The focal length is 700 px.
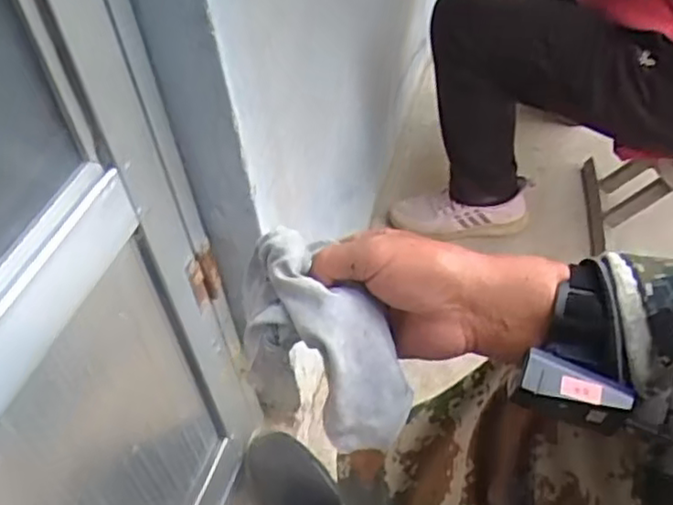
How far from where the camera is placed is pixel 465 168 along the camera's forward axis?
1.221m

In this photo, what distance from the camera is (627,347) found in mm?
426

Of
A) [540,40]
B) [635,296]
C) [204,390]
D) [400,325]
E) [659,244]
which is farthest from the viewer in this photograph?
[659,244]

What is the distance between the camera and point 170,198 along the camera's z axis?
68.0 centimetres

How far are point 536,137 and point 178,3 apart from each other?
3.218ft

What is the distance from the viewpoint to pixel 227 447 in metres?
0.896

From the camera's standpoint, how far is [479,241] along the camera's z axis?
1.320 m

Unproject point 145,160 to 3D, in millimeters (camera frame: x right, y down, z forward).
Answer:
(-169, -81, 622)

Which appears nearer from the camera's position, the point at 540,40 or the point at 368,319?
the point at 368,319

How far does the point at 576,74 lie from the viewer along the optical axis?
1.025 meters

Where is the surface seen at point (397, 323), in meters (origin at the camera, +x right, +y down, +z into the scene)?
(0.041, 0.048, 0.477)

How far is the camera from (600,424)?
42.8 centimetres

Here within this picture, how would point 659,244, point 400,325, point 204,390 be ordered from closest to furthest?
point 400,325
point 204,390
point 659,244

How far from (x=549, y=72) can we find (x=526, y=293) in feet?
2.167

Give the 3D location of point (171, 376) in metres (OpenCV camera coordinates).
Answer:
(-0.178, 0.133, 0.756)

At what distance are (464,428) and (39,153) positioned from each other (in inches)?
16.58

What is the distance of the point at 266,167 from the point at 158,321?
0.627 ft

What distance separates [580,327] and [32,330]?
1.307 feet

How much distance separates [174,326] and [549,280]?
429 mm

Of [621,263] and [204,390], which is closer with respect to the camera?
[621,263]

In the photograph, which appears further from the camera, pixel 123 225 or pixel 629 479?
pixel 123 225

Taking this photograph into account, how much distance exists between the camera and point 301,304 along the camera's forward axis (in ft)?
1.517

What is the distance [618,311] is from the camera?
0.430m
